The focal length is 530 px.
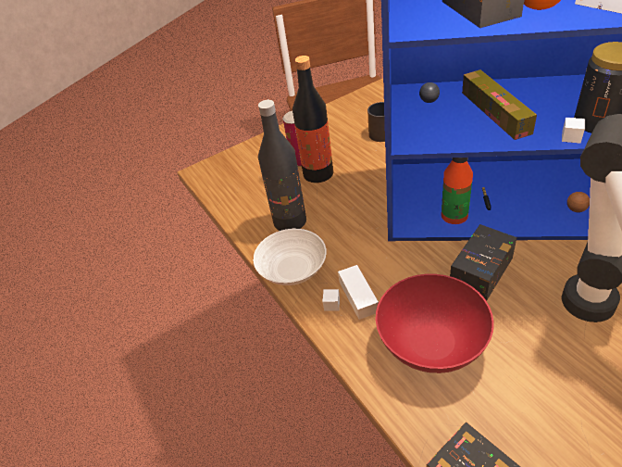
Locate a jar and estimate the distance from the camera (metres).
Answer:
(608, 82), 0.865 metres

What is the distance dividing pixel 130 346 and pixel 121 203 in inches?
36.10

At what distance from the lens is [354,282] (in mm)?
1015

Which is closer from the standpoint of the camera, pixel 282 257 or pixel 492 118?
pixel 492 118

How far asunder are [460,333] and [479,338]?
1.84 inches

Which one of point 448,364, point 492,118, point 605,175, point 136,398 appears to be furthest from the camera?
point 136,398

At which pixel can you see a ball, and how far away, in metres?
(578, 202), 1.075 metres

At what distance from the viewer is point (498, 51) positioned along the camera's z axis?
41.86 inches

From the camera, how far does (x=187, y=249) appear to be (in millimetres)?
2431

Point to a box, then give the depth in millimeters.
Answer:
(484, 259), 977 millimeters

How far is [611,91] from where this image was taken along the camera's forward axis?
873 millimetres

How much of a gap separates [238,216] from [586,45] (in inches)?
31.54

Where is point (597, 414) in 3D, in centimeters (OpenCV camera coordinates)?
(43.7, 27.6, 81.4)

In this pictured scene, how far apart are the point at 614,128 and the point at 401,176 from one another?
0.564 meters

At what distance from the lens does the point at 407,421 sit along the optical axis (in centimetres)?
84.3

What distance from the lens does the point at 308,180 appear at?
1.295m

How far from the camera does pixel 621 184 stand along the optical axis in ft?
2.382

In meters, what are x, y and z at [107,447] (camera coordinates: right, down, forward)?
(-0.685, 0.720, 1.798)

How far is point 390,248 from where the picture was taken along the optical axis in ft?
3.637

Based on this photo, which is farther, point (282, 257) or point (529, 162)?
point (529, 162)
